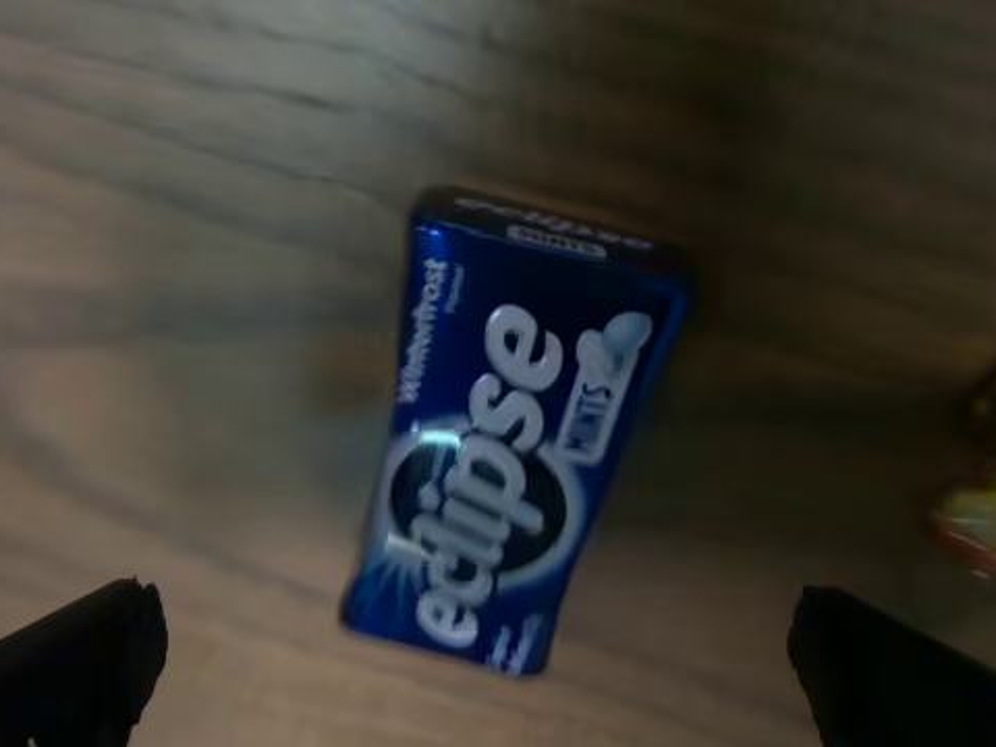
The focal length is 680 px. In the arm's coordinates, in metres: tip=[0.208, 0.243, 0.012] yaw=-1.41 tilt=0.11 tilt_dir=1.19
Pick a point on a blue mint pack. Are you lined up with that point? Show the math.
Blue mint pack: pixel (526, 424)
Going straight down, the gripper lands at: (488, 571)
Error right in the picture ≈ 0.004 m
Error up in the picture ≈ 0.027 m
Picture right, in the arm's axes = (cos(yaw), sin(yaw)) = (cos(-1.41), sin(-1.41)) = (0.160, -0.987)
Picture up, in the arm's axes = (-sin(yaw), cos(yaw)) = (0.987, 0.160)
Move = error right × picture right + error up × picture up = 0.004 × (0.160, -0.987) + 0.027 × (0.987, 0.160) = (0.027, 0.000) m
Target = tip + move = (0.208, 0.243) + (0.027, 0.000) = (0.235, 0.243) m
Distance to move = √(0.027² + 0.000²) = 0.027 m
Lined up (within 0.02 m)? 0.027 ≥ 0.02, so no
